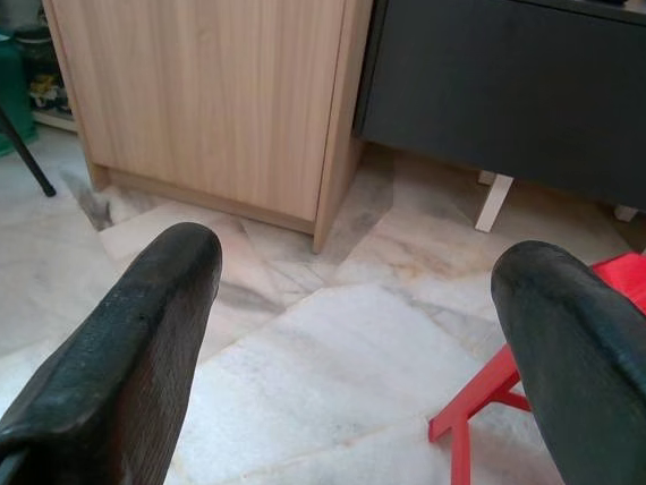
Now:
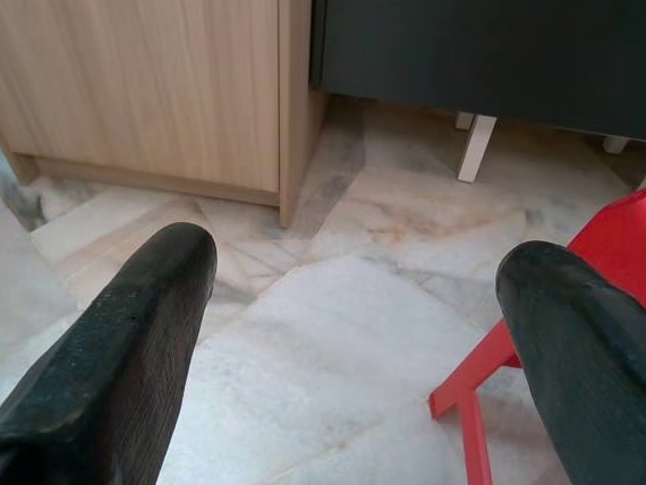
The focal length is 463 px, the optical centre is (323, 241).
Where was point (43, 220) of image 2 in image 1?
[110, 223]
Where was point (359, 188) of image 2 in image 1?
[385, 226]
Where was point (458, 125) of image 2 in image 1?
[480, 180]
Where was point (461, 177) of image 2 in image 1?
[478, 226]
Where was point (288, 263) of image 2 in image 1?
[316, 284]
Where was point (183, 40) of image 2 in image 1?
[253, 88]
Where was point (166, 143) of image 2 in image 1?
[224, 169]
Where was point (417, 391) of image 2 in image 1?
[418, 407]
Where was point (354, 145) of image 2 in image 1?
[384, 188]
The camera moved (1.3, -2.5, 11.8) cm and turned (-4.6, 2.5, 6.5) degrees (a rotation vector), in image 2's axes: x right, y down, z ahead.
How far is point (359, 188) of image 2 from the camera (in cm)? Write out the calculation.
Match in image 1: (385, 226)
Lens distortion: small
Without the rotation = (385, 226) rotated by (4.6, -2.5, -6.5) degrees = (361, 183)
Parallax in y = 183 - 188 = -5 px, too small to triangulate
Depth ≈ 101.1 cm
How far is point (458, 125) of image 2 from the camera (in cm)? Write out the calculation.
Match in image 1: (480, 180)
Lens distortion: small
Without the rotation = (480, 180) rotated by (4.6, -2.5, -6.5) degrees = (450, 126)
Parallax in x = 450 - 458 = -8 px, too small to triangulate
Depth ≈ 122.1 cm
